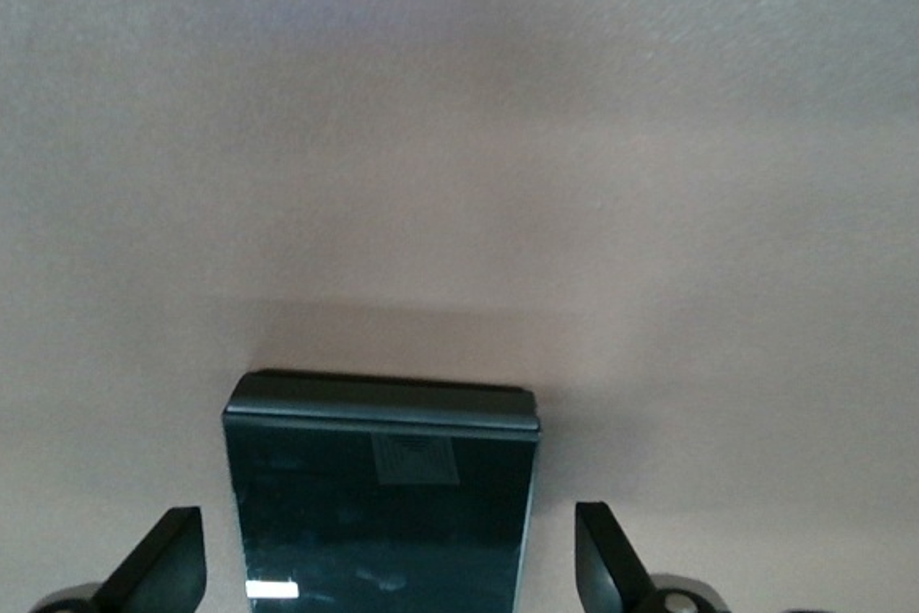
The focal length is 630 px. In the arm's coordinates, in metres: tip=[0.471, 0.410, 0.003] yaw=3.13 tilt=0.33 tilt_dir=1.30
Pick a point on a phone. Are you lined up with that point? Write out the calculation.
Phone: pixel (383, 537)
Spot straight below the gripper: (390, 516)
Error right in the picture ≈ 0.000 m
Error up in the picture ≈ 0.005 m, ignoring height (the point only appears below the landing spot because of the viewpoint)
Picture right, in the arm's axes = (cos(yaw), sin(yaw)) = (cos(3.13), sin(3.13)) = (-1.000, 0.012)
Picture up, in the arm's axes = (-sin(yaw), cos(yaw)) = (-0.012, -1.000)
Move = error right × picture right + error up × picture up = 0.000 × (-1.000, 0.012) + 0.005 × (-0.012, -1.000) = (0.000, -0.005) m
Goal = tip + move = (0.471, 0.410) + (0.000, -0.005) = (0.471, 0.405) m
Length of the move = √(0.000² + (-0.005)²) = 0.005 m
Lined up (within 0.02 m)? 0.005 < 0.02, so yes
